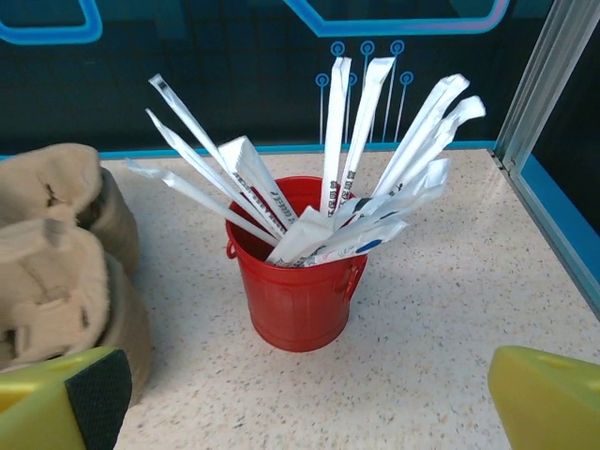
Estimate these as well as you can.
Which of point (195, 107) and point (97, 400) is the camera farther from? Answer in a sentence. Point (195, 107) sits farther back.
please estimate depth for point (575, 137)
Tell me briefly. 43.7 cm.
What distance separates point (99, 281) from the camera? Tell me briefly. Somewhere near 21.8 cm.
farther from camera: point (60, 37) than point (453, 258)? yep
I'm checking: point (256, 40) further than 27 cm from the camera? yep
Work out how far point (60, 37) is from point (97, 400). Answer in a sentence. It comes to 50.5 cm.
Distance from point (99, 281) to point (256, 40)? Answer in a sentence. That's roughly 34.9 cm.
